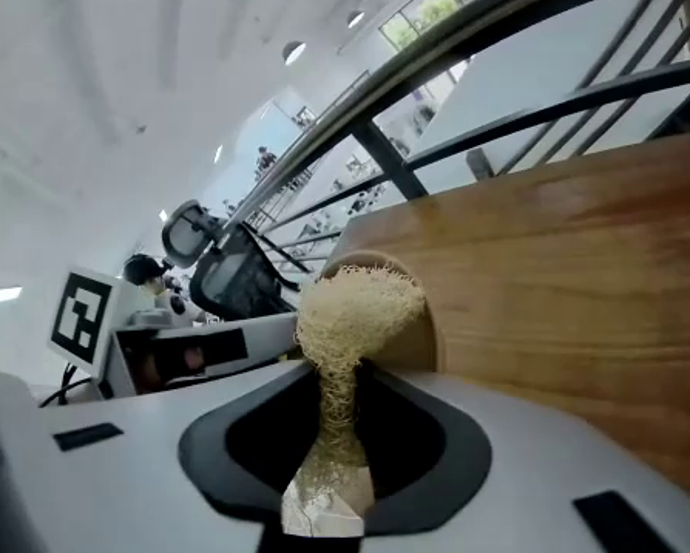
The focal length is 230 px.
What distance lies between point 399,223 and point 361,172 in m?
5.04

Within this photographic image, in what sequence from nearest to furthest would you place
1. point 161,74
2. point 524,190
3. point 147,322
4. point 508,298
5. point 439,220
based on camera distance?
point 147,322 → point 508,298 → point 524,190 → point 439,220 → point 161,74

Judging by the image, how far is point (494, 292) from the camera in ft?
0.98

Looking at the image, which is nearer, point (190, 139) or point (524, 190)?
point (524, 190)

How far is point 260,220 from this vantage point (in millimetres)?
5080

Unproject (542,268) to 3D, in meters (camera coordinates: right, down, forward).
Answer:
(0.266, -0.004, 0.260)

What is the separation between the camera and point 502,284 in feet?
0.97

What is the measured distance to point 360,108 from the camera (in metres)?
0.45

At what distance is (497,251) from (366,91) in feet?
1.37

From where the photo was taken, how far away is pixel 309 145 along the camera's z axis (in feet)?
2.07

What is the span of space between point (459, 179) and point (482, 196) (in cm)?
202.9

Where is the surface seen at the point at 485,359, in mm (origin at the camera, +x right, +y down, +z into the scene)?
(178, 108, 268)

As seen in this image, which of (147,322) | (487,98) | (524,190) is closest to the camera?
(147,322)

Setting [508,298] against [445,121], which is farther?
[445,121]

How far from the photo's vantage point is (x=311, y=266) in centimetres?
204.1

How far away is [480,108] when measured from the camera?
1.40 m

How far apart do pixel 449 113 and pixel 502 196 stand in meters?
1.81

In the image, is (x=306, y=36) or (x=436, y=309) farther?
(x=306, y=36)

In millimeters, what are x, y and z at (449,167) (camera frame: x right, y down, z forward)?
(1055, -1056, 2035)

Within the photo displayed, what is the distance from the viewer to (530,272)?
27.1 cm

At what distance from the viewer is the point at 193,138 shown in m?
3.58

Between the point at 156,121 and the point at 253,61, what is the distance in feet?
7.79

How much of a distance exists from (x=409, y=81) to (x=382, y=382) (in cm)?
50.8
